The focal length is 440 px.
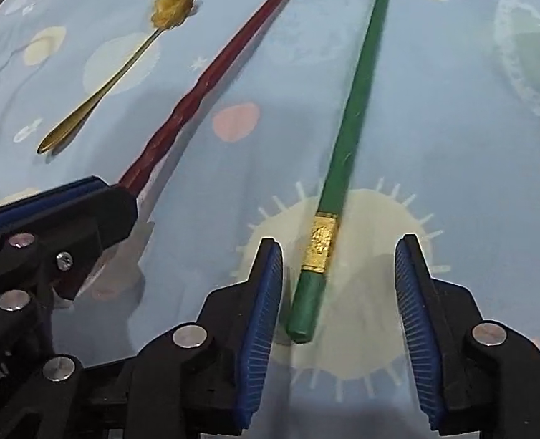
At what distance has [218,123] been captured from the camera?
6.81 inches

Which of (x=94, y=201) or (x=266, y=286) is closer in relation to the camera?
(x=266, y=286)

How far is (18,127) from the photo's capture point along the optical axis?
0.21 m

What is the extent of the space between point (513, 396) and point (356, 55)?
0.15 meters

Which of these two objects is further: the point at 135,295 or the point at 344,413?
the point at 135,295

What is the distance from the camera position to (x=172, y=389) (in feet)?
0.23

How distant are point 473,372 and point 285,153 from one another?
10.5cm

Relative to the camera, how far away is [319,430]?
0.364 feet

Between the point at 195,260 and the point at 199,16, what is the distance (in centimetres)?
13.9

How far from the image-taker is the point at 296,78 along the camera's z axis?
175 mm

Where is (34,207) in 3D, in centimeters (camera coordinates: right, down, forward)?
(-6.9, -0.1, 11.7)

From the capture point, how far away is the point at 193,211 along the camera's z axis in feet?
0.51

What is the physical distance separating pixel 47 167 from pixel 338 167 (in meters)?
0.13

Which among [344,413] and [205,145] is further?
[205,145]

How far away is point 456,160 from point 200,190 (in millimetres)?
90

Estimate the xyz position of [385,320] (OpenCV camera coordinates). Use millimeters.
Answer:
(32, 29, 121)

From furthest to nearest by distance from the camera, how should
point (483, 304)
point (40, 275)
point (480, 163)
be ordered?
point (480, 163), point (483, 304), point (40, 275)

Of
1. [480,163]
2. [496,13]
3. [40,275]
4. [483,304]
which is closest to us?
[40,275]

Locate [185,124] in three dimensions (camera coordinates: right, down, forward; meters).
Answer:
(-0.035, -0.038, 0.178)

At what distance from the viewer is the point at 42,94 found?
217mm

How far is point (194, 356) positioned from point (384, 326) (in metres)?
0.06

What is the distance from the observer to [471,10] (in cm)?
17.0

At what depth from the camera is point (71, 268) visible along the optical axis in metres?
0.11
